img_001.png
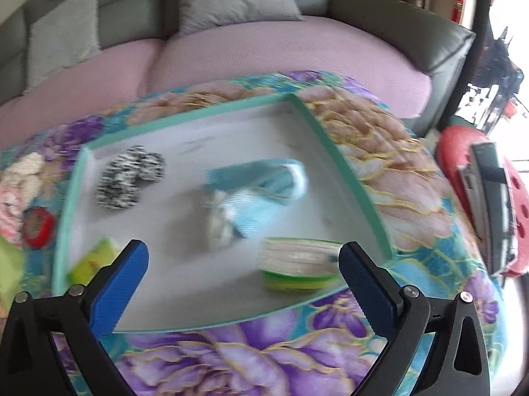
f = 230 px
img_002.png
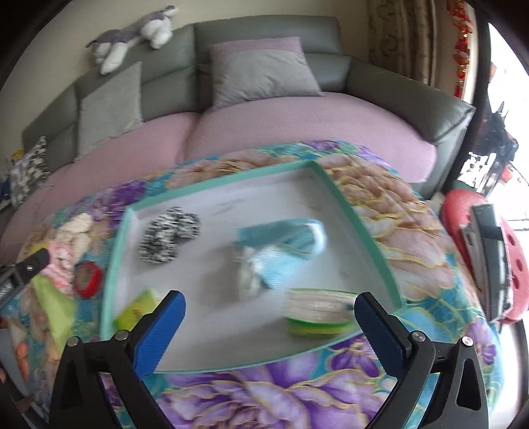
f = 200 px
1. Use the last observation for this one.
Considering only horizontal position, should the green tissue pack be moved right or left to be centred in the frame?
right
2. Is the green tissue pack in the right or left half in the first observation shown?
left
